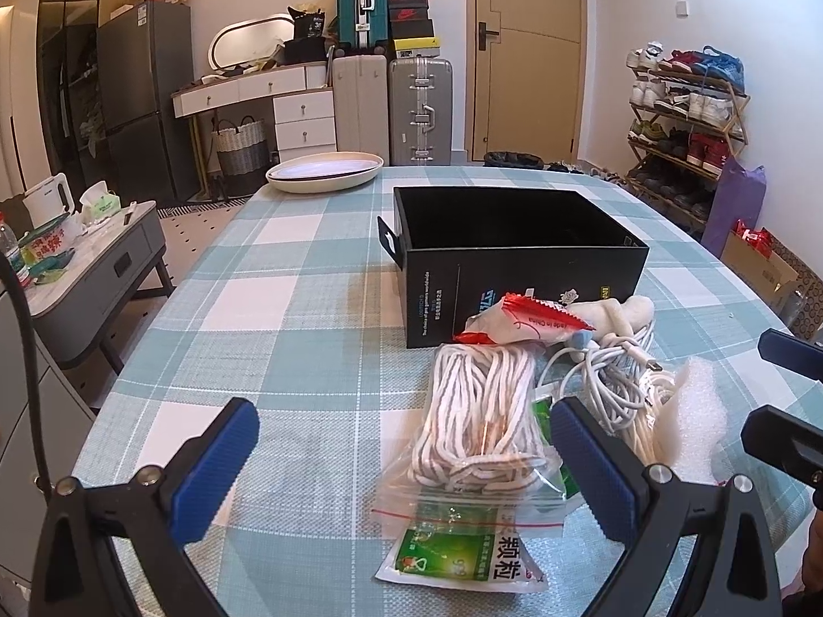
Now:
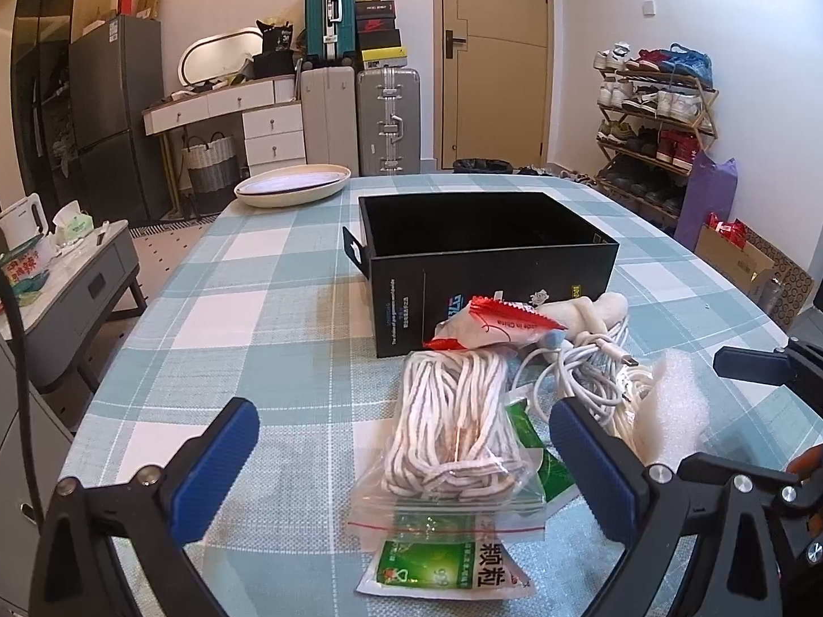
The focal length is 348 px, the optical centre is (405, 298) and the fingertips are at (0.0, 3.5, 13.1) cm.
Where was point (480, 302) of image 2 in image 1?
[512, 299]
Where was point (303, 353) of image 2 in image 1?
[334, 340]
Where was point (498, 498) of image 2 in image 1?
[520, 492]
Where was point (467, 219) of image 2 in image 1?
[501, 214]
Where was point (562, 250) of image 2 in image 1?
[593, 251]
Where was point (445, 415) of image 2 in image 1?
[473, 409]
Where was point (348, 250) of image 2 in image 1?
[383, 239]
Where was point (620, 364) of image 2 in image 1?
[645, 367]
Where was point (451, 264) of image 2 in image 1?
[485, 259]
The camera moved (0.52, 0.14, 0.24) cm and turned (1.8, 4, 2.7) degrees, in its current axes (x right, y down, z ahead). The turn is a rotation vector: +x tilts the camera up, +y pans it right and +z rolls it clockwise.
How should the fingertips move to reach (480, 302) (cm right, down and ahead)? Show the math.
Same point in image 1: (512, 299)
Lens distortion: small
Without the rotation = (512, 299) rotated by (-1.8, -4, -2.7) degrees = (486, 305)
Shift in x = 486 - 480 = 6 px, too small to triangulate
Depth: about 17.0 cm
Right of the camera = (x - centre x) * depth / focal length = (480 - 405) * 17.0 / 348 = 3.7 cm
Down from the camera = (y - centre y) * depth / focal length = (302 - 298) * 17.0 / 348 = 0.2 cm
Offset = (right, down, depth) - fingertips = (3.7, 0.2, 17.0) - (0.0, 3.5, 13.1) = (3.7, -3.3, 3.9) cm
Between the fingers? no
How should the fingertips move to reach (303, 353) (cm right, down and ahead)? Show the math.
Same point in image 1: (334, 340)
Lens distortion: small
Without the rotation = (334, 340) rotated by (-1.8, -4, -2.7) degrees = (310, 356)
Shift in x = 310 - 303 = 7 px, too small to triangulate
Depth: about 23.1 cm
Right of the camera: about -7.0 cm
Down from the camera: about 3.8 cm
Offset = (right, down, depth) - fingertips = (-7.0, 3.8, 23.1) - (0.0, 3.5, 13.1) = (-7.0, 0.3, 10.0) cm
Between the fingers? no
